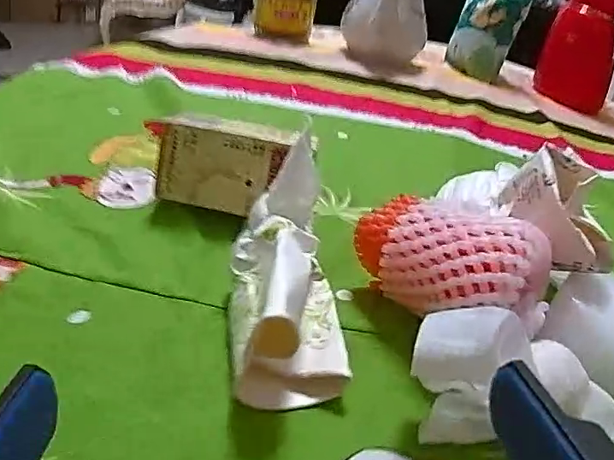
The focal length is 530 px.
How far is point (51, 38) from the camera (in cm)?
317.7
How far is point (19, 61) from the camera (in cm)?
276.6
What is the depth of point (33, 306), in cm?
25.1
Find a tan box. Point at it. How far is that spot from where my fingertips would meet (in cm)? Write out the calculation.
Where the fingertips would meet: at (273, 361), depth ≈ 13.1 cm
Tan box: at (212, 163), depth ≈ 32.6 cm
Forward = object depth - fingertip depth = 32.6 - 13.1 = 19.5 cm
Right of the fingertips ≈ -3.9 cm
Down from the fingertips ≈ -7.2 cm
Straight-line distance = √(forward² + right² + down²) = √(19.5² + (-3.9)² + (-7.2)²) = 21.1 cm
